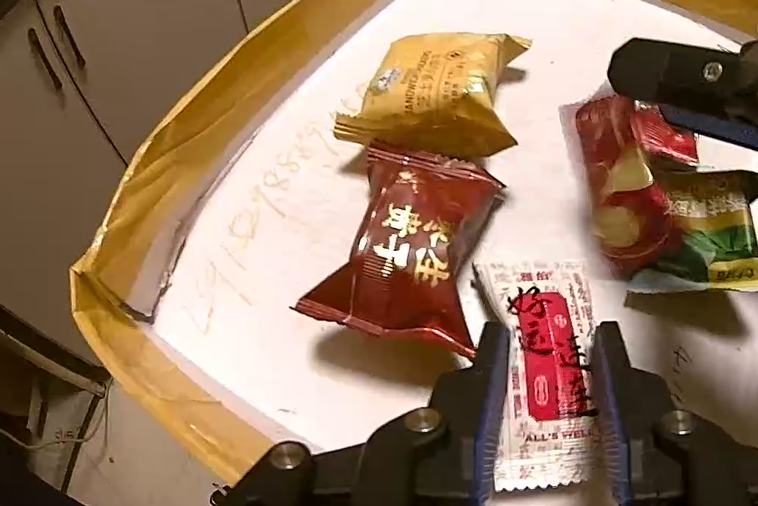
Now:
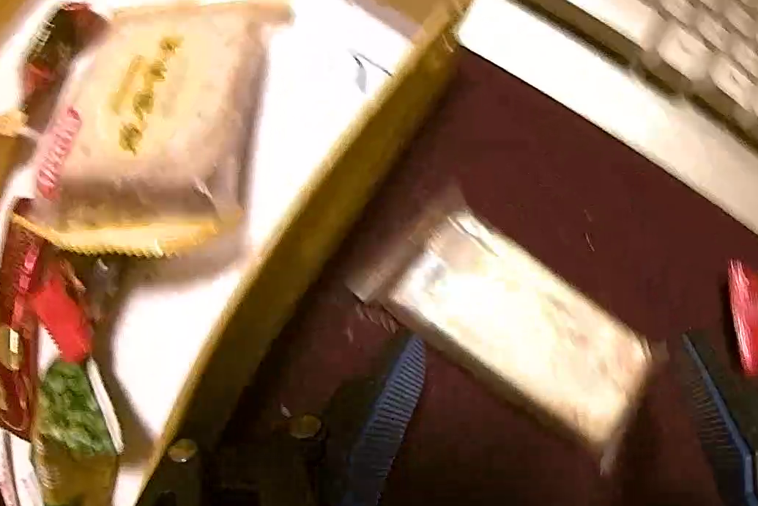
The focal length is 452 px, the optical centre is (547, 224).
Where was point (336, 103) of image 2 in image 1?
hidden
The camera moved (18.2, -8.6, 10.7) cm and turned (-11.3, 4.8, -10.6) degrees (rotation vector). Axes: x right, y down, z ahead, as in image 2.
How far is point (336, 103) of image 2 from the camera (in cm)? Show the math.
Same point in image 1: hidden, so can't triangulate
Depth by eye ≈ 13.0 cm
